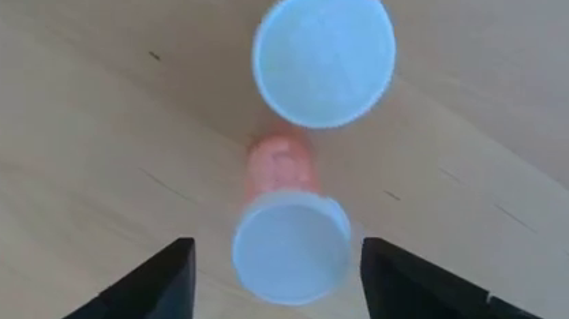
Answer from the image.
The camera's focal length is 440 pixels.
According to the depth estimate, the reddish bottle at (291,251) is 3.4 in from the camera.
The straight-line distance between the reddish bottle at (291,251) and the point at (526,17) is 4.0 in.
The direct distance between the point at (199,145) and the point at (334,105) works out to 3.0 in.
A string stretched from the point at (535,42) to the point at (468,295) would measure 3.6 in.
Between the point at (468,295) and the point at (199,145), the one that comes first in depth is the point at (468,295).
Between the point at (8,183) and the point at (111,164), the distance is 1.6 in.
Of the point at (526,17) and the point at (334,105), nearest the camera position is the point at (334,105).
